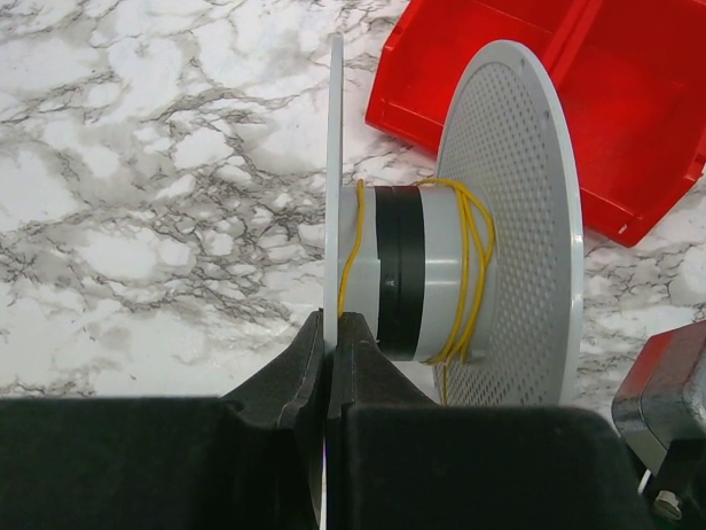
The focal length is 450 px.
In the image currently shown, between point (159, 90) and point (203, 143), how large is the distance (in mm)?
79

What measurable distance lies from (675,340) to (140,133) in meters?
0.463

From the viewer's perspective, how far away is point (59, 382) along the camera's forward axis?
402mm

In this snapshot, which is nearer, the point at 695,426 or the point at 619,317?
the point at 695,426

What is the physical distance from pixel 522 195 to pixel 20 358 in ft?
1.509

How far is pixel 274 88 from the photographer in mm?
436

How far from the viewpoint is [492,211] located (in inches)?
6.74

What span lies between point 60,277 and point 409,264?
0.388m

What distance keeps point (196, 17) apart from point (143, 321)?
0.313 m

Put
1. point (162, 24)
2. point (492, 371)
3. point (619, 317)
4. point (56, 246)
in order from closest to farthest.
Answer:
point (492, 371), point (619, 317), point (56, 246), point (162, 24)

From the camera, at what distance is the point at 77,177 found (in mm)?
440

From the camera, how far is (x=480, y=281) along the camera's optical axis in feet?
0.551

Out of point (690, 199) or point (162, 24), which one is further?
point (162, 24)

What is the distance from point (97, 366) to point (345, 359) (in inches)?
15.09

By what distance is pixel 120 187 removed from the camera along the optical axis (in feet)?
1.421

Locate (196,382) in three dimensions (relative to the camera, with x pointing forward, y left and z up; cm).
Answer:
(38.9, 13.6, -10.2)

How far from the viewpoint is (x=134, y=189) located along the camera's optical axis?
16.97 inches

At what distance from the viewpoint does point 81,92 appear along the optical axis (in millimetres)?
459

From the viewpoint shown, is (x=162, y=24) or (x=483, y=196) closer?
(x=483, y=196)

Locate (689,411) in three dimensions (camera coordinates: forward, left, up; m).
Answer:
(0.099, -0.076, -0.033)

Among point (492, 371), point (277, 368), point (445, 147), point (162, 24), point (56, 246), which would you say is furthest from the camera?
point (162, 24)

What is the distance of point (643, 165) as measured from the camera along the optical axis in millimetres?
375

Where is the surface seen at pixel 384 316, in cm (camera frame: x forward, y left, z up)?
(17.6, -1.2, -2.0)
